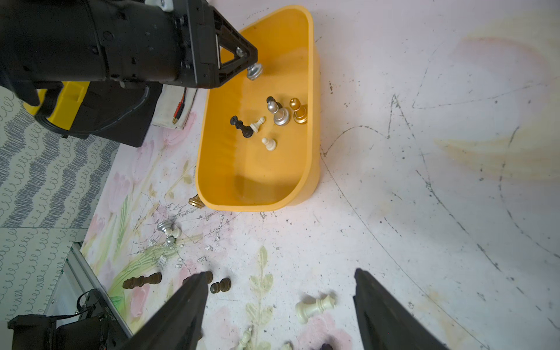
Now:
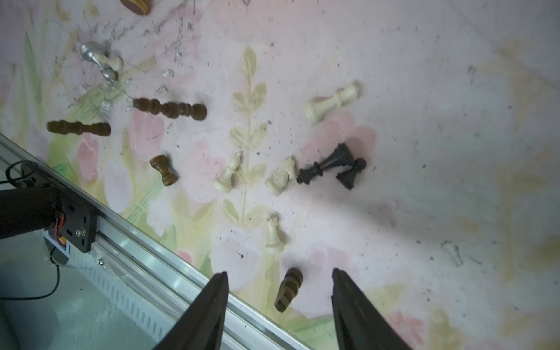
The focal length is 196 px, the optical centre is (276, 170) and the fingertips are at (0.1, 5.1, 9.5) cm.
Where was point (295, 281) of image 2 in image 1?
out of view
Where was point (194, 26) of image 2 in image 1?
[230, 222]
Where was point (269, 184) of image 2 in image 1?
out of view
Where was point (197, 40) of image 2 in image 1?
[231, 231]
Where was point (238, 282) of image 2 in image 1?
out of view
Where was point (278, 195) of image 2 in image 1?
out of view
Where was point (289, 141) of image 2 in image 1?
[288, 326]
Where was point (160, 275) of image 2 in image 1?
out of view
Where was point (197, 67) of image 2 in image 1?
[228, 249]
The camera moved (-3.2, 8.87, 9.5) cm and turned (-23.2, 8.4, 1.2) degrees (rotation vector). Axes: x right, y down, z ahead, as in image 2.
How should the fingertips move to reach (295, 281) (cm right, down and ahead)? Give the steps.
Match in image 1: out of view, so can't triangulate
Depth by eye ~ 17.0 cm
Right of the camera ~ 1.6 cm
Down from the camera ~ 8.9 cm
Offset = (right, down, depth) - fingertips = (1.6, 8.9, 17.0) - (0.1, 5.1, 9.5) = (1.5, 3.8, 7.5) cm
Between the fingers? no
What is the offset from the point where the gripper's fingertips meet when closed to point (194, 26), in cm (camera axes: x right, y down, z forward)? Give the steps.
Match in image 1: (230, 222)
Lens distortion: small, but non-square pixels can throw off triangulation
Depth by eye ~ 19.5 cm
Right of the camera ~ -8.2 cm
Down from the camera ~ -13.4 cm
Offset = (right, down, depth) - fingertips = (-8.2, -13.4, 19.5) - (0.1, 5.1, 9.5) = (-8.3, -18.5, 10.0) cm
Between the fingers? no
